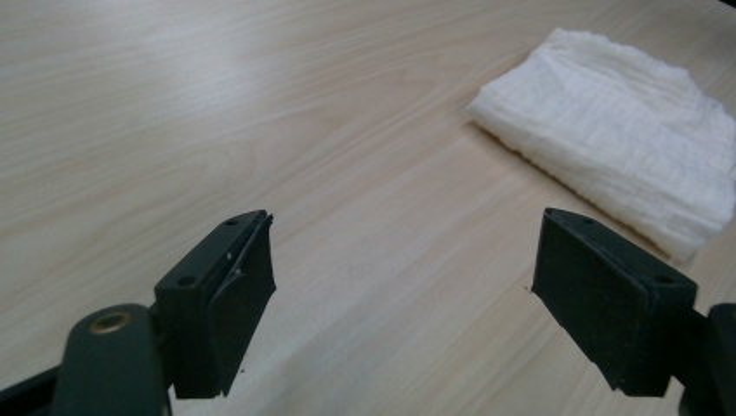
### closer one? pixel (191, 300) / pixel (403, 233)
Of pixel (191, 300) and pixel (403, 233), nearest the camera position is pixel (191, 300).

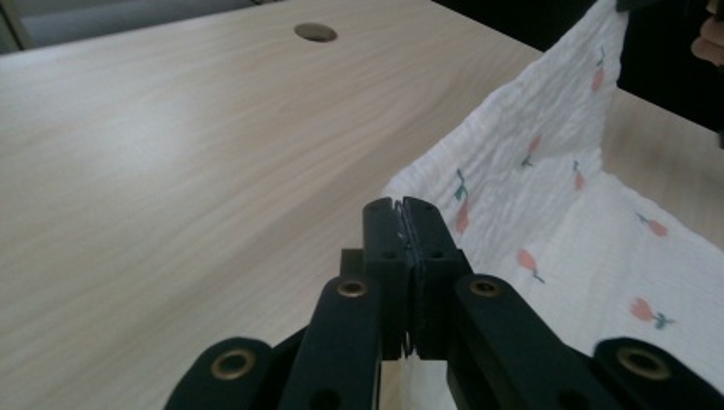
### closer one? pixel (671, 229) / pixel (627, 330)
Of pixel (671, 229) and pixel (627, 330), nearest the camera position is pixel (627, 330).

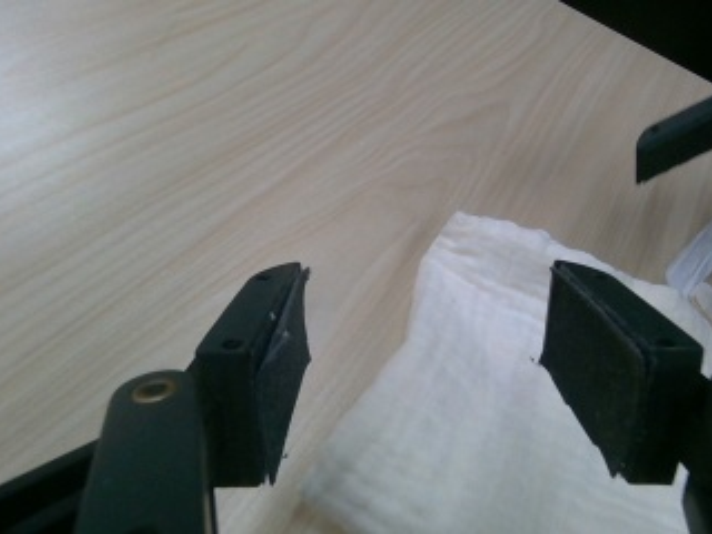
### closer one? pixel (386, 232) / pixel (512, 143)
Of pixel (386, 232) and pixel (512, 143), nearest the camera position is pixel (386, 232).

